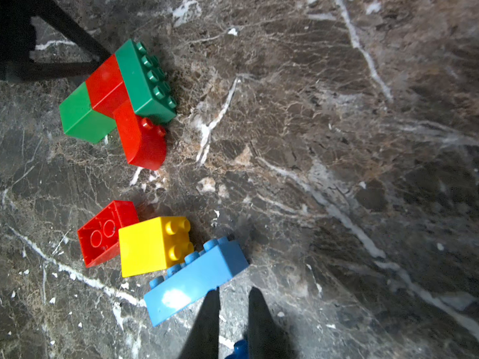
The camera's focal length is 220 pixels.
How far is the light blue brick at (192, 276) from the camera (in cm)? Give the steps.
Physical span ≈ 7.1 cm
Opposite edges: (146, 306), (240, 247)
Apparent span = √((240 - 146)² + (306 - 247)²) = 111 px
Depth = focal length × physical span / apparent span = 220 × 7.1 / 111 = 14.1 cm
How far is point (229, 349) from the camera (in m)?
0.150
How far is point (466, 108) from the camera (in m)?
0.121
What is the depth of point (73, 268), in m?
0.217
